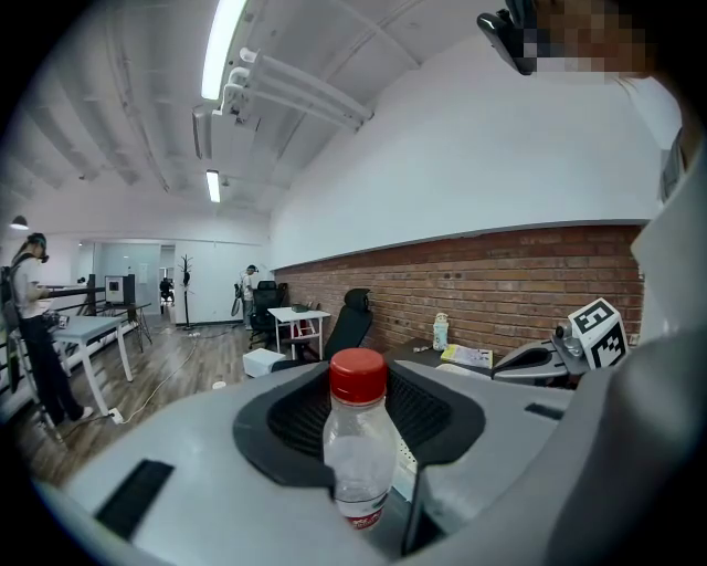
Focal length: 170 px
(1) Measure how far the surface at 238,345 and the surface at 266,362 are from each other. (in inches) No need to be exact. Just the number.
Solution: 56
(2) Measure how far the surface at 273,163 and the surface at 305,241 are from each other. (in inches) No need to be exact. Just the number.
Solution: 66
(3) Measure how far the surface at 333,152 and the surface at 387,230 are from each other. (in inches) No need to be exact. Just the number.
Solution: 60
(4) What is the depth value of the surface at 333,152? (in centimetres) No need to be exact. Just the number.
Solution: 182
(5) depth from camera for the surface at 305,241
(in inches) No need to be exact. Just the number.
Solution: 92
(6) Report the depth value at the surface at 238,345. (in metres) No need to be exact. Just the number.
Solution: 2.52
